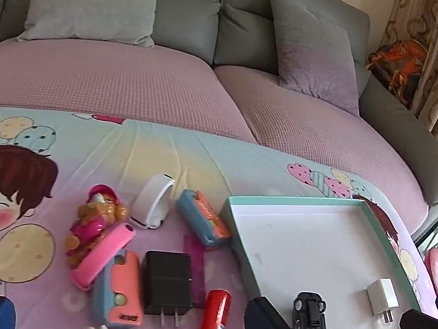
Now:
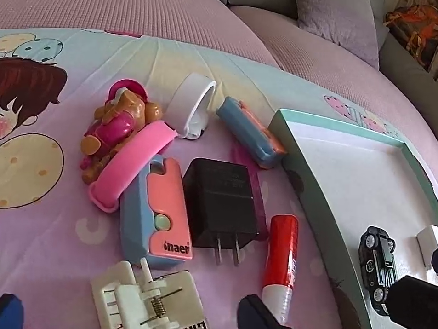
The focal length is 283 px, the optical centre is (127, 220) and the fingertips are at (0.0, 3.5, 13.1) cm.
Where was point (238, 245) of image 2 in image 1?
[177, 314]
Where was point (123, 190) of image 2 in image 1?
[94, 277]
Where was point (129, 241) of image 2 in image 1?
[95, 313]
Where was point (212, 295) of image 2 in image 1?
out of view
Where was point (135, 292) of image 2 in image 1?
out of view
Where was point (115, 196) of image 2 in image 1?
[88, 281]
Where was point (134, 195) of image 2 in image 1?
[101, 280]
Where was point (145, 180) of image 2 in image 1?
[109, 269]
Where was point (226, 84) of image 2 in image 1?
[191, 171]
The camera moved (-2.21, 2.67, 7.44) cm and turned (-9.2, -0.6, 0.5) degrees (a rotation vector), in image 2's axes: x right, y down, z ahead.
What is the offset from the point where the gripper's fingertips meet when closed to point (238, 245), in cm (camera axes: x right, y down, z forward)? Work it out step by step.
Match in image 1: (177, 314)
Lens distortion: small
Without the rotation = (177, 314) rotated by (9.2, 0.6, -0.5) degrees = (179, 265)
Disparity in x = 179 - 238 = -59 px
Pixels from centre = 179 - 127 = 52 px
Depth = (focal length * move right - pixels from centre * move ahead) / disparity = (283 * (-2.21) - 52 * 7.44) / (-59) = (-625.43 - 386.88) / (-59) = -1012.31 / (-59) = 17.2 cm
Right of the camera: about 7.1 cm
Down from the camera: about 1.6 cm
Offset = (right, down, depth) - fingertips = (7.1, 1.6, 17.2) - (0.0, 3.5, 13.1) = (7.1, -1.9, 4.1) cm
Between the fingers? no
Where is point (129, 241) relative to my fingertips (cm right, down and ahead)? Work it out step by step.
Match in image 1: (95, 313)
Lens distortion: small
Without the rotation = (95, 313) rotated by (9.2, 0.6, -0.5) degrees = (100, 265)
Disparity in x = 100 - 129 = -29 px
Pixels from centre = 100 - 127 = -27 px
Depth = (focal length * move right - pixels from centre * move ahead) / disparity = (283 * (-2.21) - (-27) * 7.44) / (-29) = (-625.43 - (-200.88)) / (-29) = -424.55 / (-29) = 14.6 cm
Right of the camera = (x - centre x) * depth / focal length = (129 - 127) * 14.6 / 283 = 0.1 cm
Down from the camera = (y - centre y) * depth / focal length = (241 - 220) * 14.6 / 283 = 1.1 cm
Offset = (right, down, depth) - fingertips = (0.1, 1.1, 14.6) - (0.0, 3.5, 13.1) = (0.1, -2.4, 1.5) cm
Between the fingers? no
